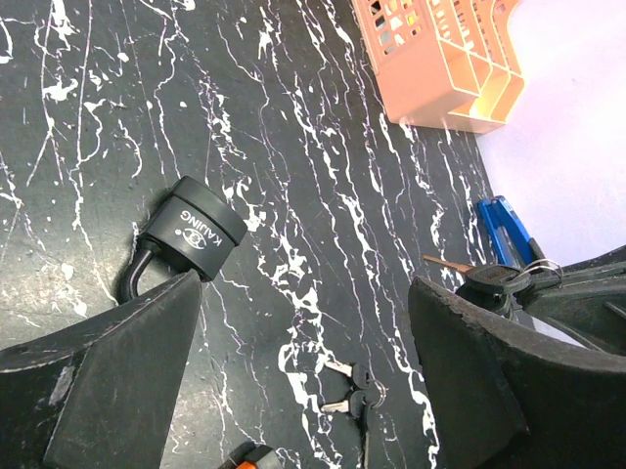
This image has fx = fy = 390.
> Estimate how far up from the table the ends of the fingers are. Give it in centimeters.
13.0
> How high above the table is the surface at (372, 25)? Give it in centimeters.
1.7
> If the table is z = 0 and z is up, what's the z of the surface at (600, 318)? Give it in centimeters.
19.6
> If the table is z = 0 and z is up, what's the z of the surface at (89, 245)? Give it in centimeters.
0.0
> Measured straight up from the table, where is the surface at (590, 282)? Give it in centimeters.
19.9
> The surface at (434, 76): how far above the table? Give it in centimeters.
7.1
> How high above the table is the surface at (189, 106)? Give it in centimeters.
0.0
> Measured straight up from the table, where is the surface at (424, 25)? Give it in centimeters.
7.9
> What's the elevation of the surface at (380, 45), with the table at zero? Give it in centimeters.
1.8
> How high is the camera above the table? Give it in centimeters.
24.2
